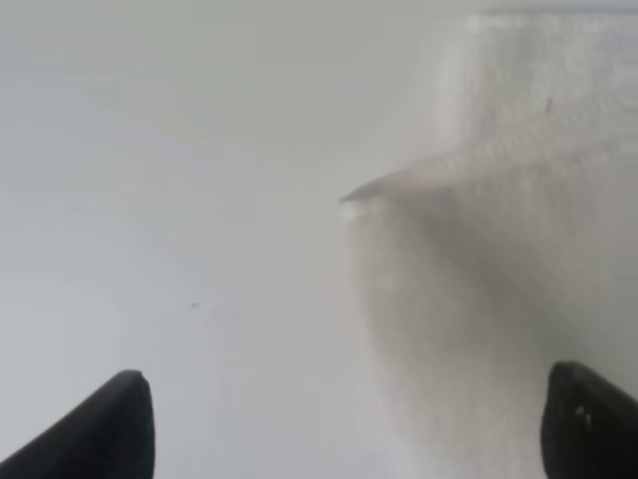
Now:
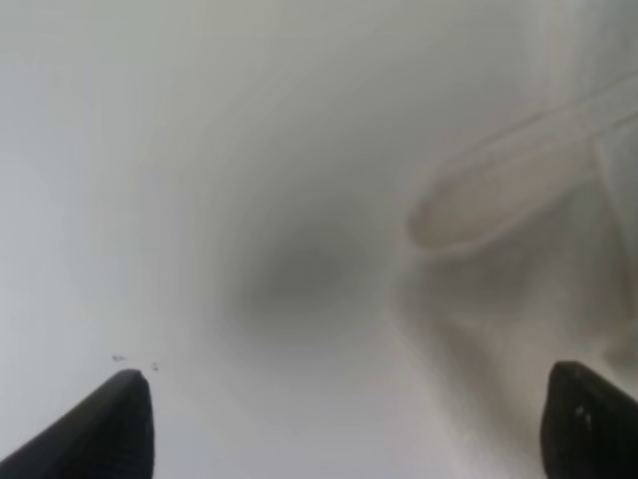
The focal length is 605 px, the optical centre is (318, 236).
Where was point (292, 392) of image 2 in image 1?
[313, 336]
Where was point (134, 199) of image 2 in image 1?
[228, 194]
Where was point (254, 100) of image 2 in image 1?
[305, 139]
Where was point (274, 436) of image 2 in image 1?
[298, 368]
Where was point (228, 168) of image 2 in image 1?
[286, 179]
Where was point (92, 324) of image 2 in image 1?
[192, 273]
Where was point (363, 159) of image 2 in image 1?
[369, 178]
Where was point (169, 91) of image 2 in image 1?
[257, 132]
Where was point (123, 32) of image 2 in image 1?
[236, 98]
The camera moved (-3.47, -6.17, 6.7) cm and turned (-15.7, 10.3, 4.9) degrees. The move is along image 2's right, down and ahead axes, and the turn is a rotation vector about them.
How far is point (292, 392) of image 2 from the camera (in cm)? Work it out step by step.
Same point in image 1: (313, 336)
Lens distortion: small
Without the rotation = (313, 336) rotated by (15.7, -10.3, -4.9) degrees = (204, 174)
Shift in y = 174 − 392 = -218 px
Pixels from centre = 174 − 236 = -62 px
Depth = (focal length × move down − pixels from centre × move ahead) ÷ shift = (605 × (-6.17) − (-62) × 6.7) ÷ (-218) = (-3732.85 − (-415.4)) ÷ (-218) = -3317.45 ÷ (-218) = 15.2 cm
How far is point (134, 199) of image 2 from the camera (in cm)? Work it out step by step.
Same point in image 1: (228, 194)
Lens distortion: small
Without the rotation = (228, 194) rotated by (15.7, -10.3, -4.9) degrees = (92, 27)
Shift in y = 27 − 199 = -172 px
Pixels from centre = 27 − 236 = -209 px
Depth = (focal length × move down − pixels from centre × move ahead) ÷ shift = (605 × (-6.17) − (-209) × 6.7) ÷ (-172) = (-3732.85 − (-1400.3)) ÷ (-172) = -2332.55 ÷ (-172) = 13.6 cm
